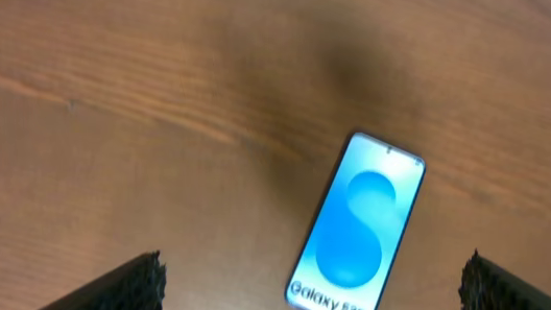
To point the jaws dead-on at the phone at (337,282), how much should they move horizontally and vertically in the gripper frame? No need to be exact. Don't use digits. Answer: Right: two centimetres and down: fourteen centimetres
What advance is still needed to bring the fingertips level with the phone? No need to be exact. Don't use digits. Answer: Thirteen centimetres
